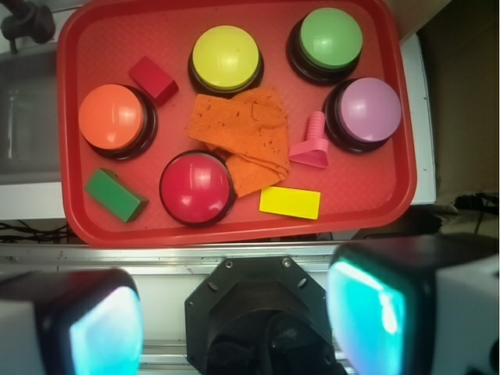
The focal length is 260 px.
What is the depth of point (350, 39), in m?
0.274
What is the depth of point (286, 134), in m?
0.284
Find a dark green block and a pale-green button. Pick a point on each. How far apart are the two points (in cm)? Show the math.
Dark green block: at (116, 194), depth ≈ 26.4 cm
Pale-green button: at (330, 41), depth ≈ 27.3 cm
Gap across the image ≈ 28.3 cm
Depth gap = 27.3 - 26.4 = 0.9 cm
Straight-line distance = √(gap across the image² + depth gap²) = √(28.3² + 0.9²) = 28.3 cm
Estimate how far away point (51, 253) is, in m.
0.287
